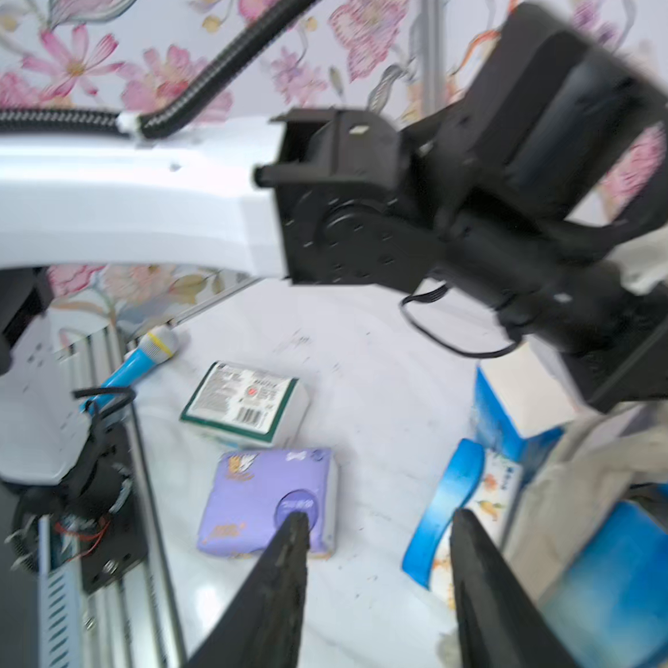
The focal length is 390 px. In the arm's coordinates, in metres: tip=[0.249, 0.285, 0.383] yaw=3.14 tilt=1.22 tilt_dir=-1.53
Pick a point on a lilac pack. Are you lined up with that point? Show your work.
Lilac pack: at (270, 484)
Spot straight below the gripper: (424, 659)
Error right in the image ≈ -0.158 m
Error up in the image ≈ 0.136 m
Image right, in the arm's axes = (cos(yaw), sin(yaw)) = (cos(3.14), sin(3.14)) = (-1.000, 0.002)
Image up, in the arm's axes = (-sin(yaw), cos(yaw)) = (-0.002, -1.000)
Move = error right · image right + error up · image up = -0.158 · (-1.000, 0.002) + 0.136 · (-0.002, -1.000) = (0.158, -0.136) m
New position = tip + move = (0.249, 0.285) + (0.158, -0.136) = (0.407, 0.149) m
Distance to move = √(0.158² + (-0.136)²) = 0.208 m
Lined up (within 0.02 m)? 0.208 ≥ 0.02, so no
